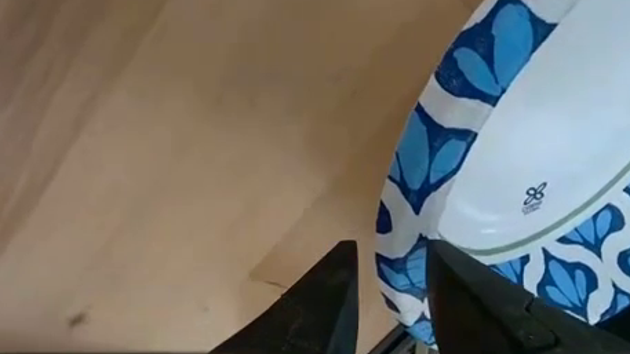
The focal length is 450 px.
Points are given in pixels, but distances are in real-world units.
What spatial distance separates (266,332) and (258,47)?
0.261ft

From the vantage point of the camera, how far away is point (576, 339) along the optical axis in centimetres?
5.7

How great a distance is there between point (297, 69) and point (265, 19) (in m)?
0.017

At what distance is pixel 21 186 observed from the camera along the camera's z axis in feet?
0.399

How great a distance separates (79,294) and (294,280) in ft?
0.246

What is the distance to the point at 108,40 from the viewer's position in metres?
0.107

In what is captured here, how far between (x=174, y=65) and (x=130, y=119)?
19mm

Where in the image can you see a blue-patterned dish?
[597,139]

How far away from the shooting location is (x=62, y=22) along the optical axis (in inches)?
4.00

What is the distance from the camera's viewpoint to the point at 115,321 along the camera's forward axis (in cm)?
16.3

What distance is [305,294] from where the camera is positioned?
0.074 metres

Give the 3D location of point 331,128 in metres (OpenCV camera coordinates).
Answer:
(0.006, -0.015, 0.142)

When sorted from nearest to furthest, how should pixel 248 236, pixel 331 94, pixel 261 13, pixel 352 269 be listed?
pixel 352 269, pixel 261 13, pixel 331 94, pixel 248 236

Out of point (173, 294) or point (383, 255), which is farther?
point (173, 294)

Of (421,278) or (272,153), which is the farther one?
(272,153)

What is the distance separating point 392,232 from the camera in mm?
102

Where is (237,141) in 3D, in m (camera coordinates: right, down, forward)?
(-0.022, -0.011, 0.134)

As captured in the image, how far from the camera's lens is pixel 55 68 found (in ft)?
0.351
